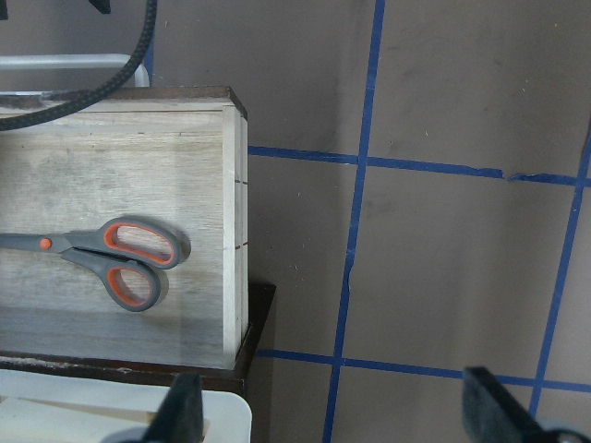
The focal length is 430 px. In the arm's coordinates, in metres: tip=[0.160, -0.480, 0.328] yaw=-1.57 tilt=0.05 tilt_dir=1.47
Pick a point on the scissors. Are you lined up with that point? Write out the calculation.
Scissors: pixel (122, 251)
Where the gripper would land: (323, 244)
Error right in the image ≈ -0.174 m
Error up in the image ≈ 0.017 m
Image right, in the arm's axes = (cos(yaw), sin(yaw)) = (cos(-1.57), sin(-1.57)) = (0.001, -1.000)
Image up, in the arm's axes = (-sin(yaw), cos(yaw)) = (1.000, 0.001)
Move = error right × image right + error up × image up = -0.174 × (0.001, -1.000) + 0.017 × (1.000, 0.001) = (0.017, 0.174) m
Goal = tip + move = (0.160, -0.480) + (0.017, 0.174) = (0.177, -0.306) m
Distance to move = √(0.017² + 0.174²) = 0.175 m
Lined up (within 0.02 m)? 0.175 ≥ 0.02, so no
